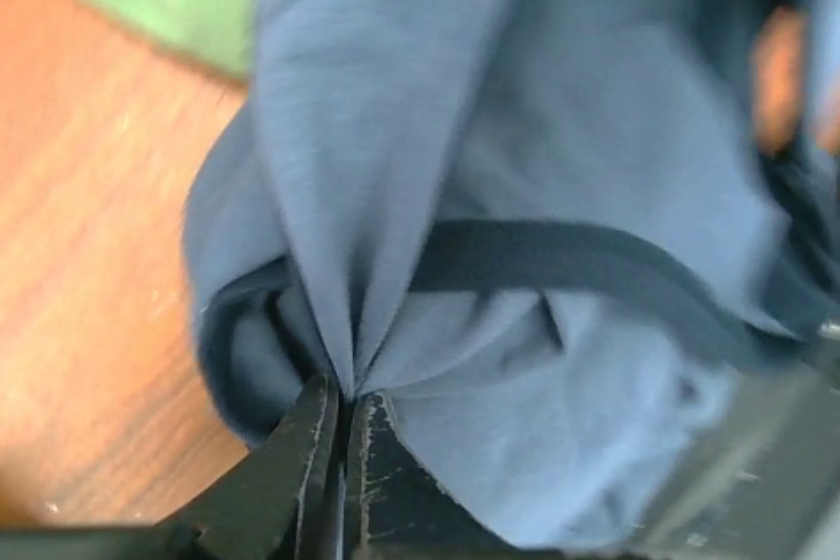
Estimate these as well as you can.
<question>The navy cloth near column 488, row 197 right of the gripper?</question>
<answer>yep</answer>
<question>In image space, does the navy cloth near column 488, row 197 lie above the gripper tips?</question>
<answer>yep</answer>
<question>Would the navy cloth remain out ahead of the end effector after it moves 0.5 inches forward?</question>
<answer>yep</answer>
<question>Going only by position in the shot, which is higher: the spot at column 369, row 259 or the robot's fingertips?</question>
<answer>the spot at column 369, row 259</answer>
